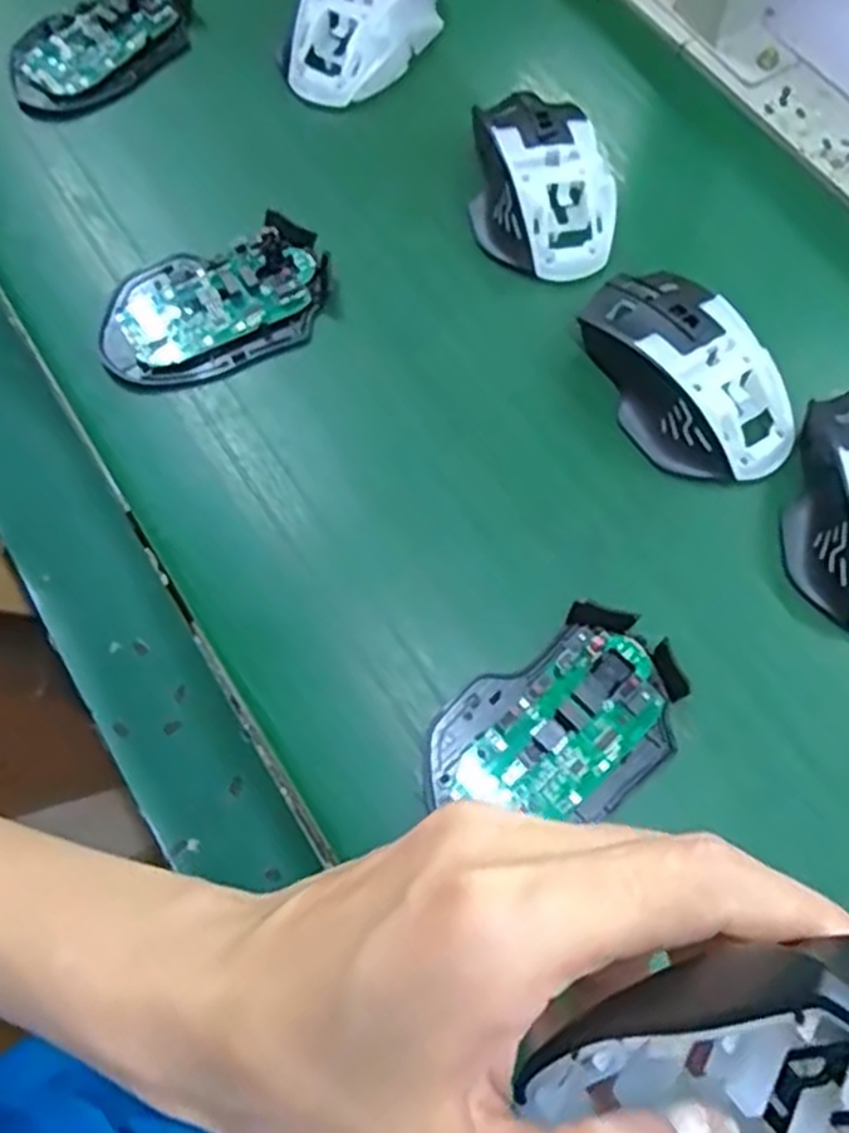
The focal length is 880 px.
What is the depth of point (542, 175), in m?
0.431
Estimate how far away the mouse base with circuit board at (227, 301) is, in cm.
43.0
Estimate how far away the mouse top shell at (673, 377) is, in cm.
40.2
